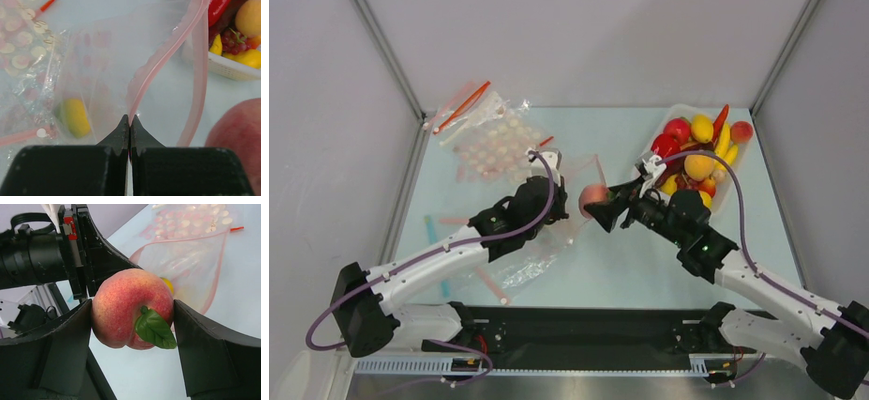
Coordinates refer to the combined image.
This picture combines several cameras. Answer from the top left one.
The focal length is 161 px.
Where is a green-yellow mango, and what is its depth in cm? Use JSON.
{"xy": [75, 116], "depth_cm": 32.5}
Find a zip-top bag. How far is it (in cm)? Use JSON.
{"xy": [106, 61], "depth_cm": 38.0}
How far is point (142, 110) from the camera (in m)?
0.365
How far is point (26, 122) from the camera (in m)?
0.307
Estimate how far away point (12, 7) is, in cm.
35.3
